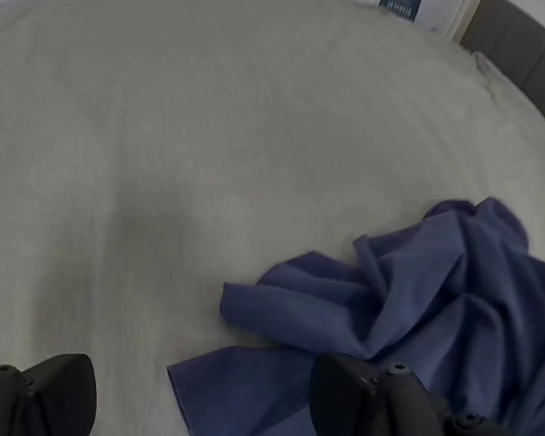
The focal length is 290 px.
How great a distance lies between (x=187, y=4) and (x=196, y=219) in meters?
0.444

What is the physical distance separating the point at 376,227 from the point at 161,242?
148mm

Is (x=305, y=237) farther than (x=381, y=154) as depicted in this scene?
No

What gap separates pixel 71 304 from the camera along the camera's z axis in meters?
0.118

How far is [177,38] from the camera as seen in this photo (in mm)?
301

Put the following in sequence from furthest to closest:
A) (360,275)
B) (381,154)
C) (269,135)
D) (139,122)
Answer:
(381,154), (269,135), (139,122), (360,275)

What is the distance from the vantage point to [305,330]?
0.438 feet

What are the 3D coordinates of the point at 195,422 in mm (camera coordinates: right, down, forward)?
(-29, 92, 106)

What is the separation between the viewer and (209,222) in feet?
0.554

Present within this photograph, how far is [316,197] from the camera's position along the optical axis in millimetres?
205

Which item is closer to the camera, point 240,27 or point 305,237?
point 305,237

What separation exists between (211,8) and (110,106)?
0.330 meters

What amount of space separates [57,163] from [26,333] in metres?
0.117

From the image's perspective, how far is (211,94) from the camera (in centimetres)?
24.1

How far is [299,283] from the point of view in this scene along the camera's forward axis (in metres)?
0.154

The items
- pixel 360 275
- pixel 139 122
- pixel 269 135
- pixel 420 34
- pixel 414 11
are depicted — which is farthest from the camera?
pixel 414 11

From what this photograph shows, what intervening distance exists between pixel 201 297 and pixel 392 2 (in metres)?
1.112

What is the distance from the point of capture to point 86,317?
118mm

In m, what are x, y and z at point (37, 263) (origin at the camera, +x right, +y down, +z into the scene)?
(-0.126, 0.025, 0.121)

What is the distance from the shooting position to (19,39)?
0.807ft

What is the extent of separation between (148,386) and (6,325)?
0.083 metres

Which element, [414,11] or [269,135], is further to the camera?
[414,11]

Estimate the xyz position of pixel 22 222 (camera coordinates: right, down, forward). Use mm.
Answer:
(-147, 2, 129)
